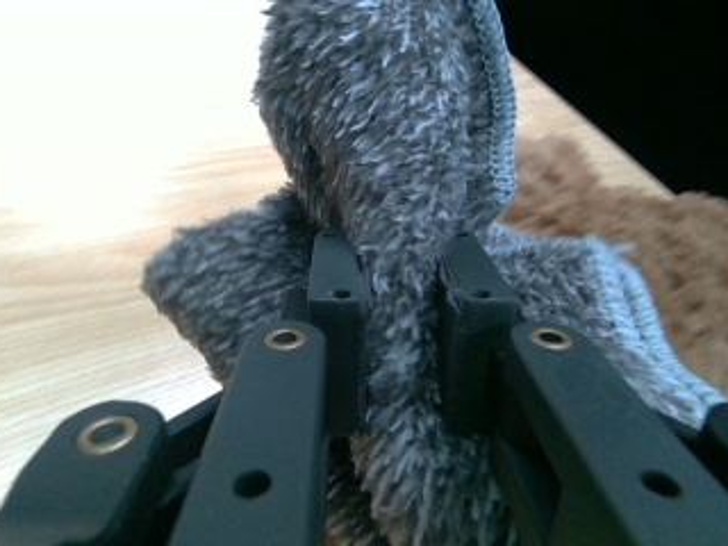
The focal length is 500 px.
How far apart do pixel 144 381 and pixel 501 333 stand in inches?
6.05

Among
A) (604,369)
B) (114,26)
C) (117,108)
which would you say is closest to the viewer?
(604,369)

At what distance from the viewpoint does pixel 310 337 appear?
0.076m

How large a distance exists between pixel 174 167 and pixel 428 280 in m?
0.213

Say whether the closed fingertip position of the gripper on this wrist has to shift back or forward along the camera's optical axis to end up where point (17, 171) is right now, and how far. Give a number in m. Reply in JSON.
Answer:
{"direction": "forward", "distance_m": 0.117}

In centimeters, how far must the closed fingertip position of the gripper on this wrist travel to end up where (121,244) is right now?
16.4

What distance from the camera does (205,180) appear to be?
26.9 cm

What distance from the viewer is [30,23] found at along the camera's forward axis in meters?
0.302

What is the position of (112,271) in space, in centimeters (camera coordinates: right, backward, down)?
(-10.9, -21.3, 0.0)

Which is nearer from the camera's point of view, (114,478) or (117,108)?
(114,478)

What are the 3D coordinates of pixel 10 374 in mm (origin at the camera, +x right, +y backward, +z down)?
(-126, -173, 36)

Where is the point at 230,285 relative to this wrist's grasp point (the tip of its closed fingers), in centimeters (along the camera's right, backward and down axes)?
(-4.0, -0.4, 0.1)

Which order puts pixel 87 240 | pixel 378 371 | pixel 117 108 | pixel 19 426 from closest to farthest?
pixel 378 371 → pixel 19 426 → pixel 87 240 → pixel 117 108

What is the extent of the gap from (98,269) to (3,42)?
177 mm

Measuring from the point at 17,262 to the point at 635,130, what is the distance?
633mm

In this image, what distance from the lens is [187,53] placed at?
0.342 meters

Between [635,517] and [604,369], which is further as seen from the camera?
[604,369]

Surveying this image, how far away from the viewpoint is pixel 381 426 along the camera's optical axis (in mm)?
89

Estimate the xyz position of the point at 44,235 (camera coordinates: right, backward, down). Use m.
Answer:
(-0.139, -0.213, -0.016)

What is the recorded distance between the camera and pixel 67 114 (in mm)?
263

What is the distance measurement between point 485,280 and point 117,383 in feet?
0.508

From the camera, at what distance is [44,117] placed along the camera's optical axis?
0.257m

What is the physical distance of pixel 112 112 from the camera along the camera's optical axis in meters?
0.277

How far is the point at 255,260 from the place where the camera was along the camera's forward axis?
0.121 metres

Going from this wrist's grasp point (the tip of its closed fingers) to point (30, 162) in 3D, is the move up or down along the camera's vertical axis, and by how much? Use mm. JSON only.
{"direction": "up", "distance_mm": 55}

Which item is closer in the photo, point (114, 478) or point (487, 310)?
point (114, 478)
